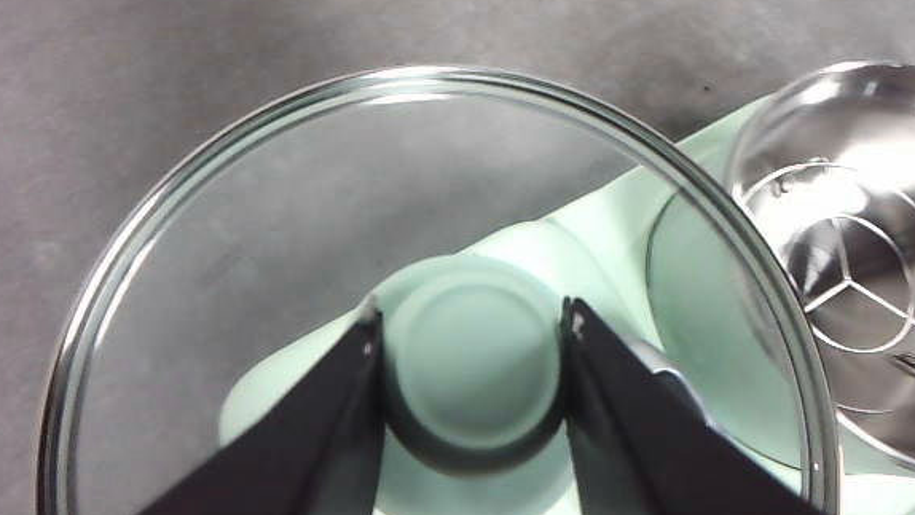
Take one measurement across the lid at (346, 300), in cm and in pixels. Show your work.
Physical size ~ 14.7 cm
Edge pixels: (80, 300), (794, 300)
Size in the image = 794 - 80 = 714 px
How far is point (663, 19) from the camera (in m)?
0.458
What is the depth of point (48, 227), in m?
0.373
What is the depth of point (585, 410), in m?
0.100
